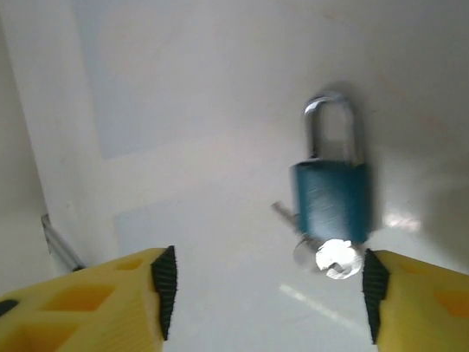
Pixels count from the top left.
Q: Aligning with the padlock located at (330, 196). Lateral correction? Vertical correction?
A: I'd say 2.0 cm to the right and 0.8 cm up.
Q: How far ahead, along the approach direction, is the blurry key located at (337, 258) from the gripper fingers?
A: Approximately 2.0 cm.
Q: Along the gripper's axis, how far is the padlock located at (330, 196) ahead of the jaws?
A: 2.2 cm.
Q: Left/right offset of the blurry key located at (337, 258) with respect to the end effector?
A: About 2.4 cm to the right.
